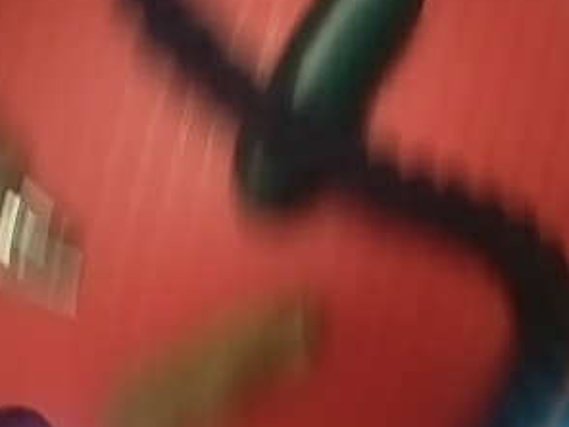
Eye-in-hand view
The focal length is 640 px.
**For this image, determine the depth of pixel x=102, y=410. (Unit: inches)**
Somewhere near 7.1 in.

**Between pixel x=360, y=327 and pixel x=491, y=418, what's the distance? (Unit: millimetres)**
It comes to 46 mm.

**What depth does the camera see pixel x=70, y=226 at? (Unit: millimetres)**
That's 182 mm.

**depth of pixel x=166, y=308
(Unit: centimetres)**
Somewhere near 18.1 cm.

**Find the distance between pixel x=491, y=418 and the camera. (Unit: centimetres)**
I'd say 18.0 cm.

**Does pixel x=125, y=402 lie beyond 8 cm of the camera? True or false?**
True

